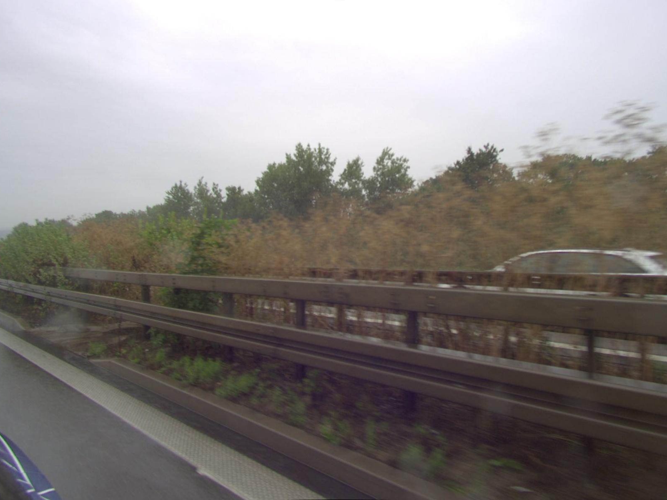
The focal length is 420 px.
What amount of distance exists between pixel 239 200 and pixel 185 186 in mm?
12849

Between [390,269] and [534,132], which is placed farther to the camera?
[390,269]

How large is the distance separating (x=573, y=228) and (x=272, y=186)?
142ft

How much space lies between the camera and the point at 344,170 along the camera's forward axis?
38433 mm

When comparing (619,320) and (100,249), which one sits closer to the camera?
(619,320)

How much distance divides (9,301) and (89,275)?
671 centimetres

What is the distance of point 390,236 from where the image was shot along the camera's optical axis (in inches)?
208

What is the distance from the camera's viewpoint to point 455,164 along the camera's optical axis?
1235 inches

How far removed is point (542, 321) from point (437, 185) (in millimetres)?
30785

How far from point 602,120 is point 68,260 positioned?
976cm

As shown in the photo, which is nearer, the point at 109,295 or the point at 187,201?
the point at 109,295

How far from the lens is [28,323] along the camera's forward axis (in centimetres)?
921

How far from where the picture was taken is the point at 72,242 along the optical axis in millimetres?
9232

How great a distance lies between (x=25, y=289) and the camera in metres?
10.5

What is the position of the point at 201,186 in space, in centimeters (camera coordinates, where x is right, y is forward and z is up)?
(-1894, 5991, 883)

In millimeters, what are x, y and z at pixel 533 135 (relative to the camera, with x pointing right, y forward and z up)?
(1602, 3294, 893)

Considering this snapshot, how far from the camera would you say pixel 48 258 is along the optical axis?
9.01 meters

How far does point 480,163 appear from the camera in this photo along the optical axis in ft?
101

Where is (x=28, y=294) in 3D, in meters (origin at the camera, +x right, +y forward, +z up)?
(-7.33, 10.17, -1.04)

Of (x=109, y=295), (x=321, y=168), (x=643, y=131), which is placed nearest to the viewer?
(x=643, y=131)

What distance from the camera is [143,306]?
10174 mm

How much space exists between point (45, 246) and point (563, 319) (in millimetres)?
10942

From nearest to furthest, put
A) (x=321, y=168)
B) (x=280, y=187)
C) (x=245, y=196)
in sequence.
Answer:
(x=321, y=168) < (x=280, y=187) < (x=245, y=196)
